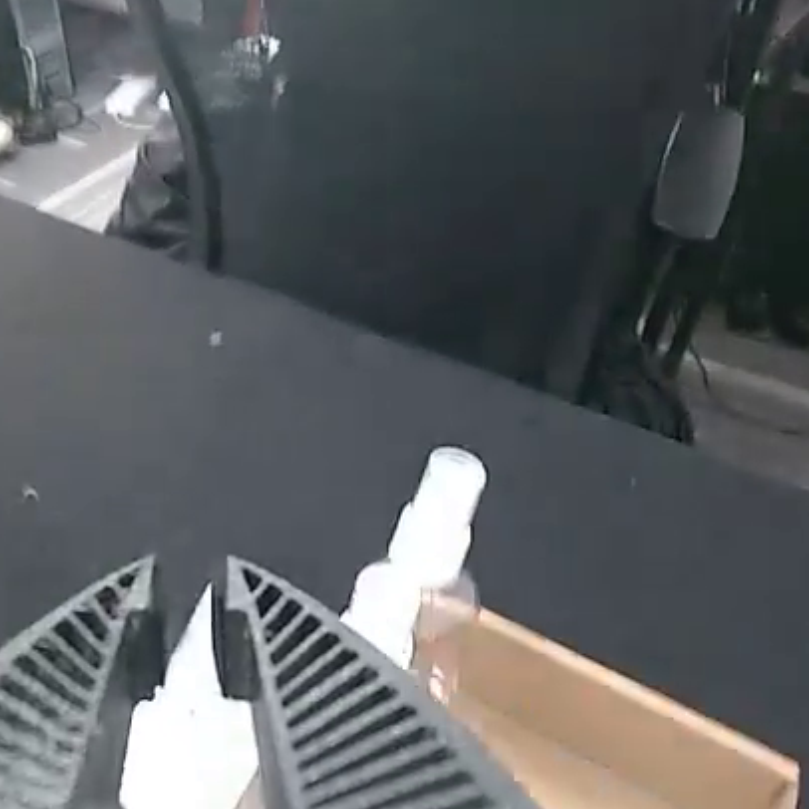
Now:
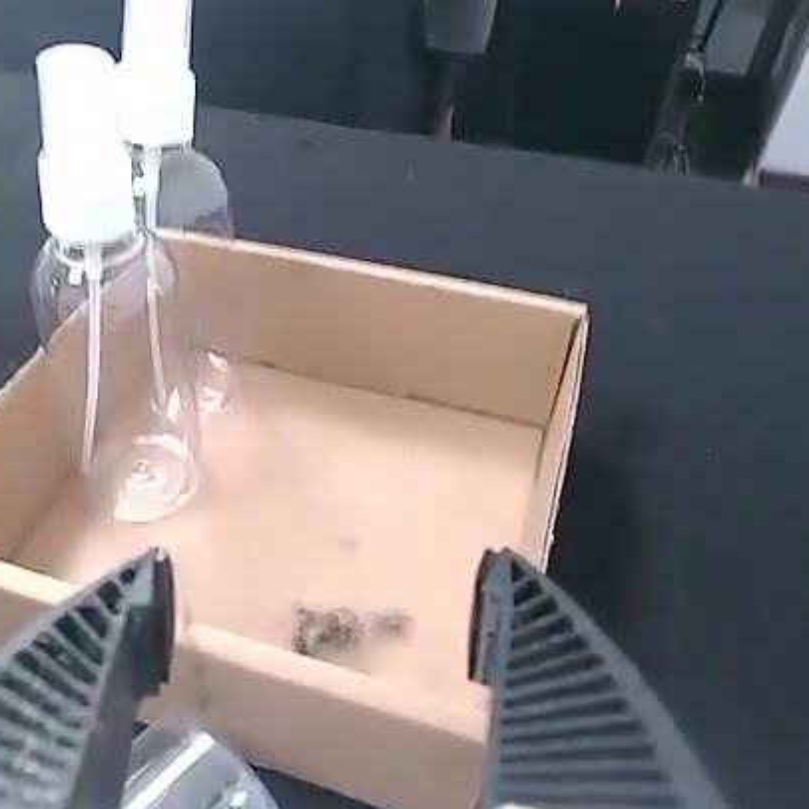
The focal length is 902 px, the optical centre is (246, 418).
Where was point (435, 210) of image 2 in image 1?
[654, 532]
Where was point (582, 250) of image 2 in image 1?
[798, 614]
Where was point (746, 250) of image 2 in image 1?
out of view
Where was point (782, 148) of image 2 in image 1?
out of view
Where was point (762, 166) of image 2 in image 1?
out of view
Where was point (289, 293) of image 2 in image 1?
[513, 659]
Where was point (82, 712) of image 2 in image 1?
on the gripper
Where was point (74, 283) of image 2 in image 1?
hidden
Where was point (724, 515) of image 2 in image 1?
out of view
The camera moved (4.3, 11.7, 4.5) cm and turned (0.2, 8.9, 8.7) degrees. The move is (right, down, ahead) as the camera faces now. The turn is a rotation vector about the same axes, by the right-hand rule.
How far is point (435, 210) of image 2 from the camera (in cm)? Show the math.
Match in image 1: (654, 532)
Lens distortion: small
Without the rotation = (654, 532) rotated by (-0.2, -8.9, -8.7) degrees = (507, 479)
Disparity in y = 479 − 210 = 269 px
Pixels from centre = 479 − 418 = 61 px
Depth = (focal length × move down − pixels from centre × move ahead) / disparity = (902 × 11.7 − 61 × 4.5) / 269 = (10553.4 − 274.5) / 269 = 10278.9 / 269 = 38.2 cm
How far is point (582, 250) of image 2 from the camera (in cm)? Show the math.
Match in image 1: (798, 614)
Lens distortion: small
Without the rotation = (798, 614) rotated by (-0.2, -8.9, -8.7) degrees = (642, 533)
Disparity in y = 533 − 250 = 283 px
Pixels from centre = 533 − 418 = 115 px
Depth = (focal length × move down − pixels from centre × move ahead) / disparity = (902 × 11.7 − 115 × 4.5) / 283 = (10553.4 − 517.5) / 283 = 10035.9 / 283 = 35.5 cm
